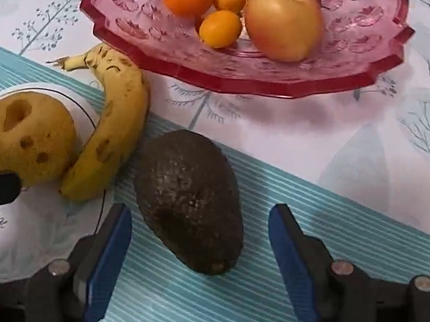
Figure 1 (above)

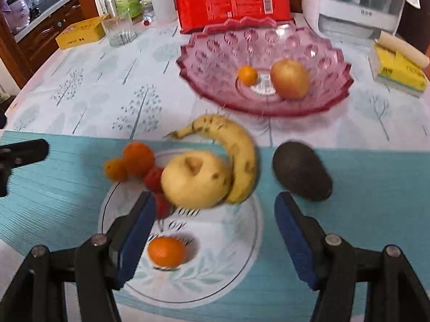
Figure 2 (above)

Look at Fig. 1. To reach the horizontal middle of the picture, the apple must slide left.
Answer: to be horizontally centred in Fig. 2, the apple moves left.
